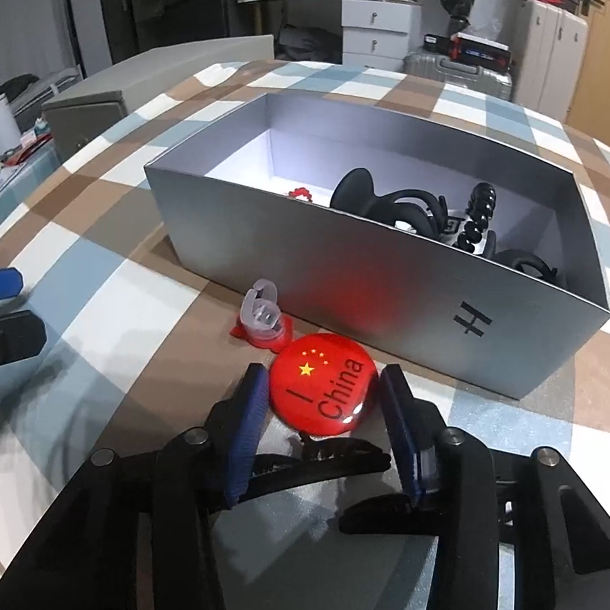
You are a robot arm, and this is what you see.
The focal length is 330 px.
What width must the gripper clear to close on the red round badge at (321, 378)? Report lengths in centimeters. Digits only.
3.7

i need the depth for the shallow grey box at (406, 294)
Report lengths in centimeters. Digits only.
10.4

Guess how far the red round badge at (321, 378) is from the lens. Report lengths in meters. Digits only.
0.120

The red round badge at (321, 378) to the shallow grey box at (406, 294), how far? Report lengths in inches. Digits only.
1.8

